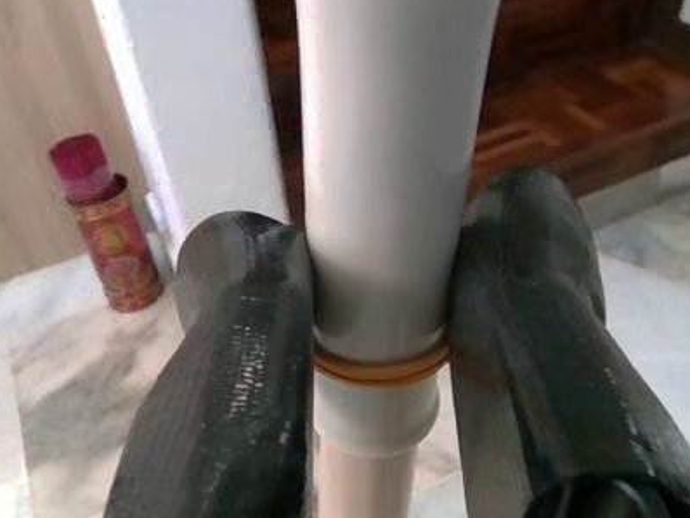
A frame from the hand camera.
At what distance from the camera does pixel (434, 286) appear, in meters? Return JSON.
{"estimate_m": 0.092}
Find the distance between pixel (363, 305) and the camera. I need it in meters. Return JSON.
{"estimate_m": 0.092}
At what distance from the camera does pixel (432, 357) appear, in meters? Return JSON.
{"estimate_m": 0.101}
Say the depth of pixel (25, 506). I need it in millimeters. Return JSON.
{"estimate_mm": 965}
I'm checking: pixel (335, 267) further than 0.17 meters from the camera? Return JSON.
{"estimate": false}
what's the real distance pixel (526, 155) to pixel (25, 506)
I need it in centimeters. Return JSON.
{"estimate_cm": 90.5}
